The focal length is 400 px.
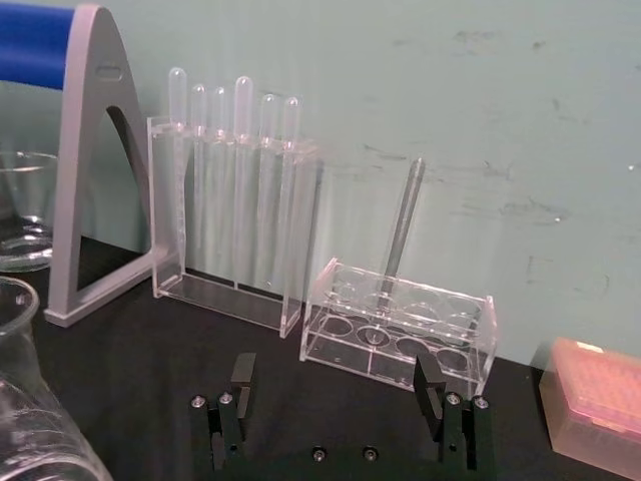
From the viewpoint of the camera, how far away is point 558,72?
30.1cm

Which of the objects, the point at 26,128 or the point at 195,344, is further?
the point at 26,128

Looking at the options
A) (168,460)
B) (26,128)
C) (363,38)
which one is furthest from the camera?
(26,128)

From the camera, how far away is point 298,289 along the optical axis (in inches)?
16.02

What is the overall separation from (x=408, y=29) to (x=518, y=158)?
0.466 feet

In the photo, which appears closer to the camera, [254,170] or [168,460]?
[168,460]

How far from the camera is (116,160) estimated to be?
1.561 feet

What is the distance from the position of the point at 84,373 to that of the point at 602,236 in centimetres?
44.1

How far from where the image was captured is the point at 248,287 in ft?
1.528

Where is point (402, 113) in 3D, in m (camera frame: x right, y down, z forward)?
(0.075, -0.113, 0.350)

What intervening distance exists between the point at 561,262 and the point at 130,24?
48.5cm

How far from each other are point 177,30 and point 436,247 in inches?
13.25

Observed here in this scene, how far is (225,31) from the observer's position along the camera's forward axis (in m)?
0.379

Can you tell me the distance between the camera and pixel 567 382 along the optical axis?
301 millimetres

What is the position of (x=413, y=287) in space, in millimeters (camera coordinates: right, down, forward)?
(94, 46, 392)

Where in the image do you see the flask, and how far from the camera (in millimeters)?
[25,402], 166 millimeters

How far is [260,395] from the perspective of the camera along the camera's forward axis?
1.040 ft

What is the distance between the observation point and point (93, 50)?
1.063ft
